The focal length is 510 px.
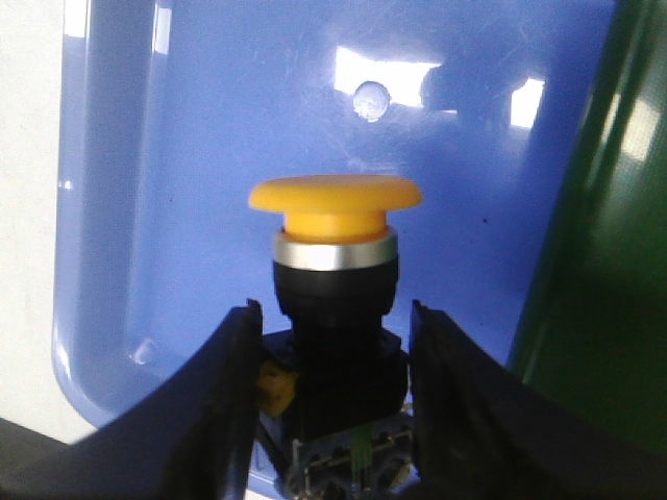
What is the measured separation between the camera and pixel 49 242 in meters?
0.293

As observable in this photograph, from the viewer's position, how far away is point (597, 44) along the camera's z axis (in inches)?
7.63

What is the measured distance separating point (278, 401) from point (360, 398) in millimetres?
24

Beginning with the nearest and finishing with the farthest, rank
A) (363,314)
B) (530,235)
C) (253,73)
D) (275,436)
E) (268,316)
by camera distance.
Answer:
(275,436)
(363,314)
(530,235)
(253,73)
(268,316)

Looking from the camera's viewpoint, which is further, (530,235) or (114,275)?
(114,275)

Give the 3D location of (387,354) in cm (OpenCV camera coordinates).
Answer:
(0.9, 2.2, 9.0)

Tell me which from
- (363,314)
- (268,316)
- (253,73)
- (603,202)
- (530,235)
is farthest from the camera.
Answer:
(268,316)

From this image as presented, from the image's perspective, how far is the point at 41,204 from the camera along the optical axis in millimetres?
289

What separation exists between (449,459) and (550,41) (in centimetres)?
18.6

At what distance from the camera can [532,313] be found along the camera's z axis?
0.182 metres

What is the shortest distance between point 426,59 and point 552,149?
0.206ft

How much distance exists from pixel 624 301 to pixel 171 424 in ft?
0.452

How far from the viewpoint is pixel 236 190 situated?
254 millimetres

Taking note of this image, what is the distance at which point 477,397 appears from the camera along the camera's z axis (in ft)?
0.257

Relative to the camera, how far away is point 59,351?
0.884 feet

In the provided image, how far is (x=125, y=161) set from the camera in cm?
25.6

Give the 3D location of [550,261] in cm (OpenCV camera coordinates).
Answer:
(7.4, 1.1, 17.6)

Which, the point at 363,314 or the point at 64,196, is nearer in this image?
the point at 363,314

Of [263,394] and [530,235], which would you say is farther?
[530,235]

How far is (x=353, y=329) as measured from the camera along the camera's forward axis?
0.336 feet

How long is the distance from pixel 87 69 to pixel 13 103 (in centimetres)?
8.0

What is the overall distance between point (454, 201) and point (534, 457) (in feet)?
0.565

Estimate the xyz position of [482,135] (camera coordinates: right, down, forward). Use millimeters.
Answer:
(61, -39, 214)
